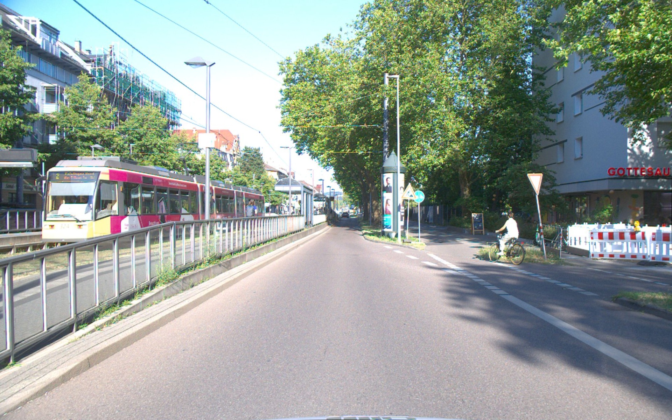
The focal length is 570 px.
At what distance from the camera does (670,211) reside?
115 ft

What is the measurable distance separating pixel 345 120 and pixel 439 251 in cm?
2576

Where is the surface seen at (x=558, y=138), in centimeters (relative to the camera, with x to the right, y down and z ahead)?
(1571, -470, 4088)

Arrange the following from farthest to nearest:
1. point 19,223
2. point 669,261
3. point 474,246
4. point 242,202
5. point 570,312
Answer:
point 242,202 → point 474,246 → point 19,223 → point 669,261 → point 570,312

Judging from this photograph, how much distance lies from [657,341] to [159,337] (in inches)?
253

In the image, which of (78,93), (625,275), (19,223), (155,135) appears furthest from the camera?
(155,135)

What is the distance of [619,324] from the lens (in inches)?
334

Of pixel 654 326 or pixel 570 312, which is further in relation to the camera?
pixel 570 312

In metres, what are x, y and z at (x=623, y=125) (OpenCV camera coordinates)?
(13.40, -3.70, 26.89)

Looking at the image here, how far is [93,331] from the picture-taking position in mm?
6761

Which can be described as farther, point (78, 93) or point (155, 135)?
point (155, 135)

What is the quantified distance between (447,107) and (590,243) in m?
20.0

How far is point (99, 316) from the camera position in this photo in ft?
22.7

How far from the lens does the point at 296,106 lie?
52.4m

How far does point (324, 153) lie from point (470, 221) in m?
18.3

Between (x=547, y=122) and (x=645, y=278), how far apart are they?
2507cm

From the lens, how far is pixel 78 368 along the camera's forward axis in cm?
546

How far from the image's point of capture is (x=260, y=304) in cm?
1010

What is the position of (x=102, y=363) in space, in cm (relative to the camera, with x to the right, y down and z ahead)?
(-243, 152, 575)

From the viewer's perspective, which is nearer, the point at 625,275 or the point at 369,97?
the point at 625,275

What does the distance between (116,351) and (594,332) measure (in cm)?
619

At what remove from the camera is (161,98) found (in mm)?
79353

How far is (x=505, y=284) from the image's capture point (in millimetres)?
13533
